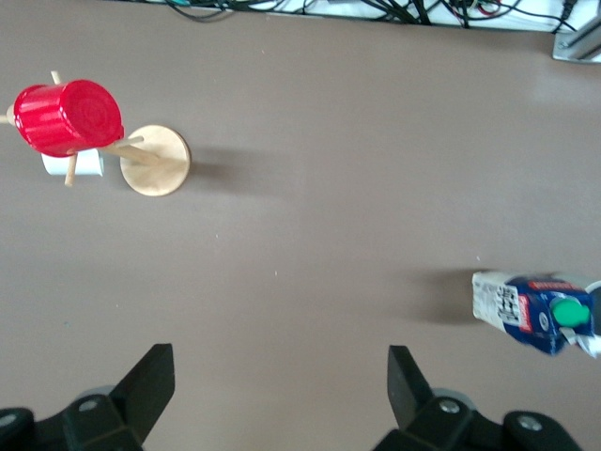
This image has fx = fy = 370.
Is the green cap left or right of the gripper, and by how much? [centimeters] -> 31 cm to the right
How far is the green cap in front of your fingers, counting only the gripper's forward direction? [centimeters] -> about 24 cm
